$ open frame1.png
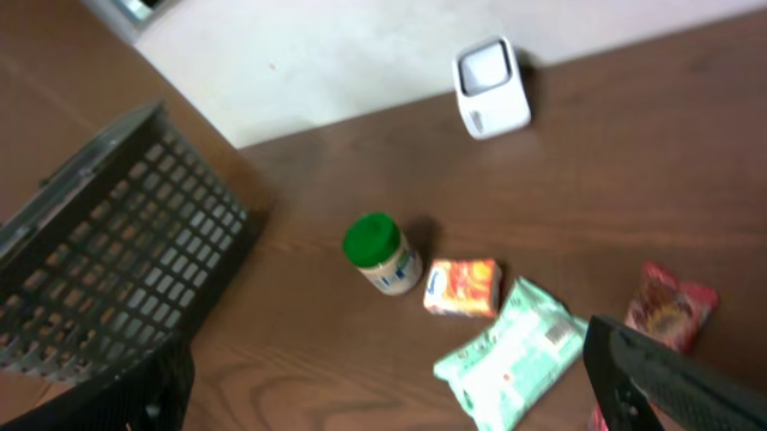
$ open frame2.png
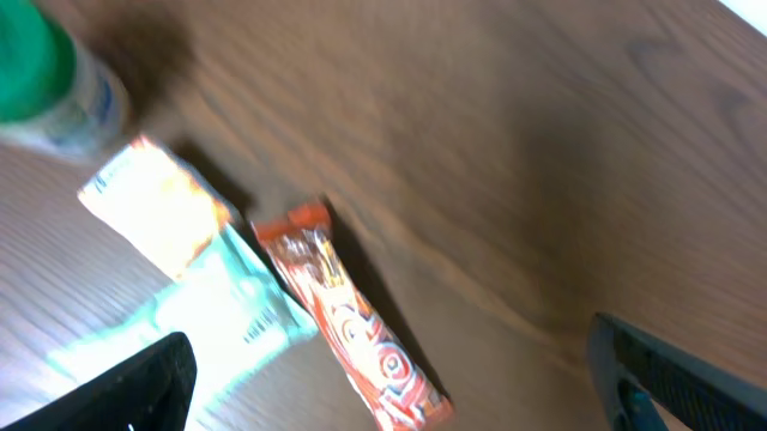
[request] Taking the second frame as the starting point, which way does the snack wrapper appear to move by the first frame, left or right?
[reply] Right.
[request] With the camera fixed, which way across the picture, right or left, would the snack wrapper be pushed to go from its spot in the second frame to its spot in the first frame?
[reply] Right.
